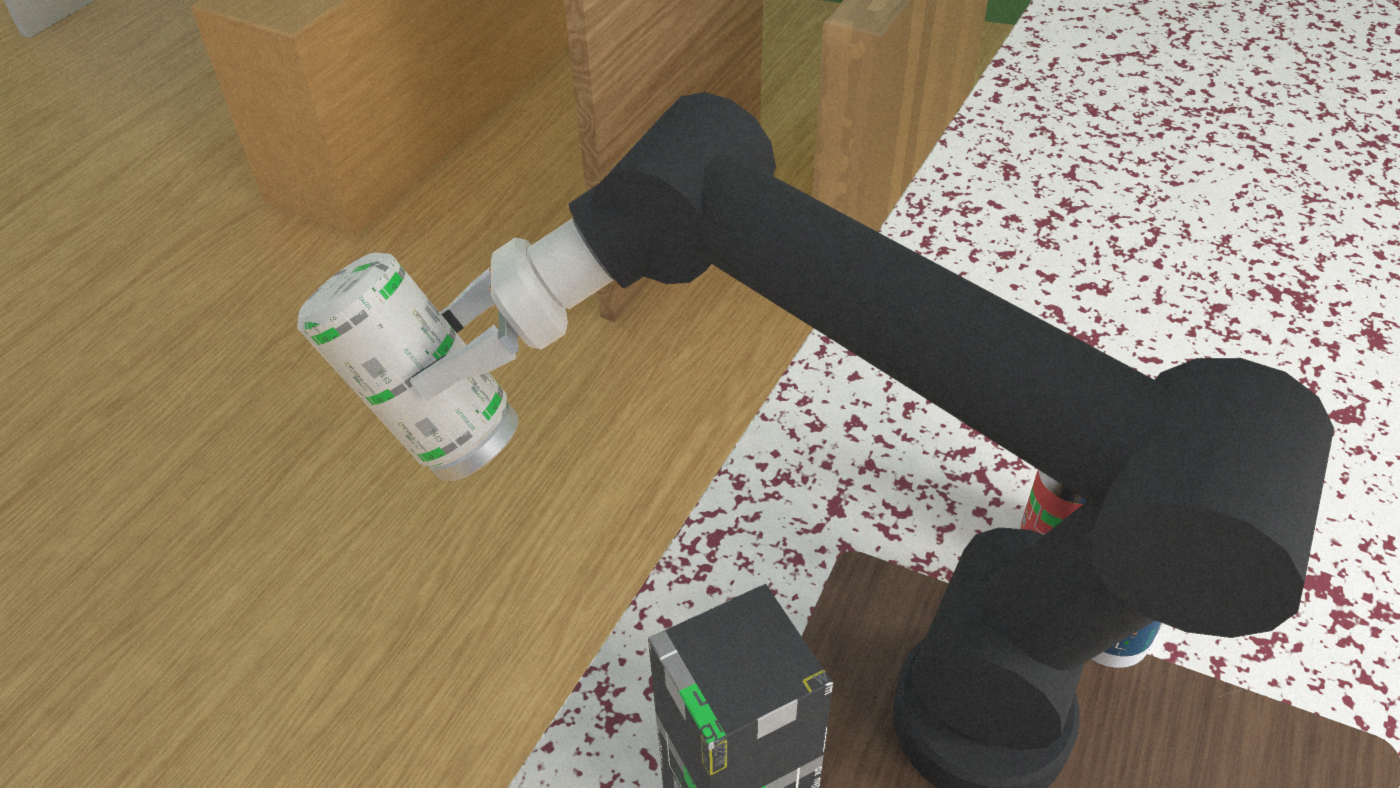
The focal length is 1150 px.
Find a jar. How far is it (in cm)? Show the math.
Pixel: (394, 347)
Edges: (332, 276), (487, 463)
Apparent span = sqrt((487 - 332)**2 + (463 - 276)**2) = 243 px
Real span ~ 16.0 cm
Depth = focal length * real span / apparent span = 1150 * 16.0 / 243 = 75.7 cm
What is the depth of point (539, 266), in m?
0.748
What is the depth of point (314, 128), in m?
2.000
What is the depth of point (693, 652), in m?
0.581
